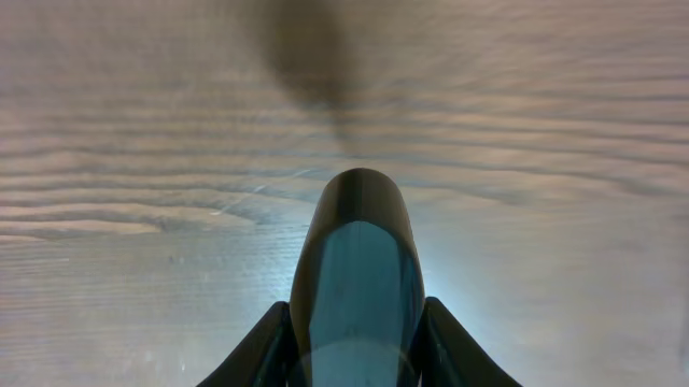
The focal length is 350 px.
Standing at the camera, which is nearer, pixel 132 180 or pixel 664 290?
pixel 132 180

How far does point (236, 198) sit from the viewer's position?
22.5cm

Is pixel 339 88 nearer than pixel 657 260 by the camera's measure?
Yes

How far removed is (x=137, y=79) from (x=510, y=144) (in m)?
0.235

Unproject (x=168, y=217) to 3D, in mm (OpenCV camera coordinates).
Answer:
(-116, 15, 226)

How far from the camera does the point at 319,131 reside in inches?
8.60

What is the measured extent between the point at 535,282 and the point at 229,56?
252 mm

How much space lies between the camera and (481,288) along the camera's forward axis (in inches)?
9.63

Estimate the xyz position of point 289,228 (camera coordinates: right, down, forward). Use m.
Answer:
(-0.038, 0.022, 0.230)

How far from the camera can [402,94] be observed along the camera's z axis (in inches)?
8.49

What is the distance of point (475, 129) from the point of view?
8.73 inches

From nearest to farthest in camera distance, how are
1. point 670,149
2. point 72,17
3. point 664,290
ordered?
1. point 72,17
2. point 670,149
3. point 664,290

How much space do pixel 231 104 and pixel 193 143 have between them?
3.5 centimetres

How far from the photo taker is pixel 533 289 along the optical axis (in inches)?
9.70

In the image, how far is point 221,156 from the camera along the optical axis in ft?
0.720

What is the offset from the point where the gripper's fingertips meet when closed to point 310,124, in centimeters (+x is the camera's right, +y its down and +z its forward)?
(-2.2, -7.7, 12.2)

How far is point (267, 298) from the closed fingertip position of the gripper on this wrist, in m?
0.158

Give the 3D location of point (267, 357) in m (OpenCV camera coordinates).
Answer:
(-0.015, 0.031, 0.066)

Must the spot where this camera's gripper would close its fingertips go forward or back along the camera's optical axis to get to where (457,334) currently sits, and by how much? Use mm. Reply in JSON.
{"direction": "back", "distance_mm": 24}

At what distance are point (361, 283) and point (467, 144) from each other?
0.174 m

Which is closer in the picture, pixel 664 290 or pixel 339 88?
pixel 339 88

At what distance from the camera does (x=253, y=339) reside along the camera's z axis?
0.070 metres

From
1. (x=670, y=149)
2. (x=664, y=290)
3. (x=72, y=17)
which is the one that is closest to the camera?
(x=72, y=17)

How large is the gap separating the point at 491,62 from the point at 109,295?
11.52 inches

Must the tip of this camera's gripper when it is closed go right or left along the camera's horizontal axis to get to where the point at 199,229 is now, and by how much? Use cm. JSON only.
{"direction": "left", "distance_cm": 9.6}

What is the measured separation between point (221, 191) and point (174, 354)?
124mm

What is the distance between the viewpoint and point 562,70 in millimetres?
216
